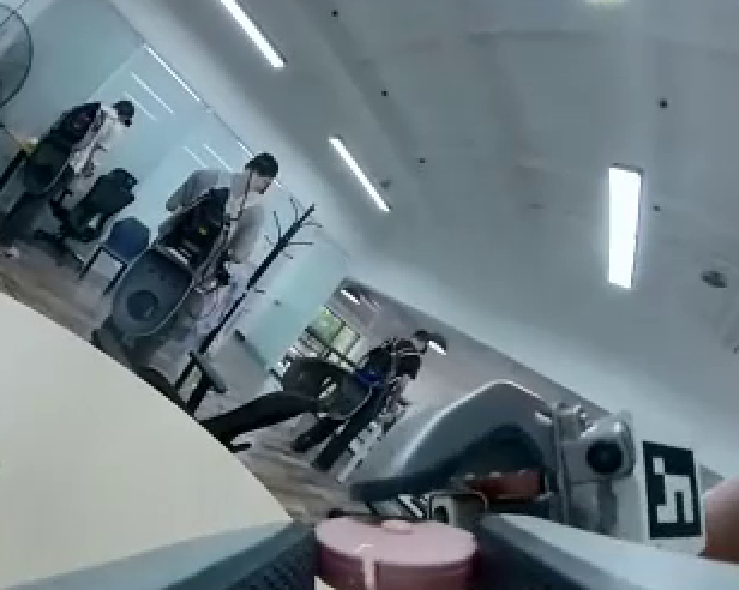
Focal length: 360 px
Q: Compute the depth of the spot at pixel (533, 94) in camera coordinates. A rough figure will do. Use a full sentence.
A: The camera depth at the spot at pixel (533, 94) is 9 feet.
Q: Estimate how far the spot at pixel (416, 310) lies from the pink disc @ (394, 557) in the physical scene. A rough figure will do. Use a full sentence.
A: The straight-line distance between the pink disc @ (394, 557) and the spot at pixel (416, 310) is 16 feet.
Q: The spot at pixel (329, 169) nearer to the lens than the pink disc @ (394, 557)? Write 1 for yes and 0 for no.
A: 0
Q: Depth ordering question: the spot at pixel (416, 310) in front of the spot at pixel (649, 382) relative to the camera? Write 1 for yes and 0 for no.
A: 0
Q: What's the camera depth reading for the spot at pixel (169, 53)? A rough figure will do. Use a full sentence.
A: From the viewpoint of this photo, the spot at pixel (169, 53) is 12 feet away.
Q: The spot at pixel (497, 209) or the spot at pixel (555, 135): which one is nearer the camera? Use a full sentence.
A: In the comparison between the spot at pixel (497, 209) and the spot at pixel (555, 135), the closer to the camera is the spot at pixel (555, 135).
Q: how far apart the spot at pixel (649, 382) and the spot at pixel (169, 53)
A rough figure will do. Use a full sentence.
A: The straight-line distance between the spot at pixel (649, 382) and the spot at pixel (169, 53) is 21 feet.
Q: Give an estimate of the distance between the spot at pixel (329, 169) and the spot at pixel (533, 94). A rough figure will do. Use a full sentence.
A: Between the spot at pixel (329, 169) and the spot at pixel (533, 94), the distance is 10 feet.
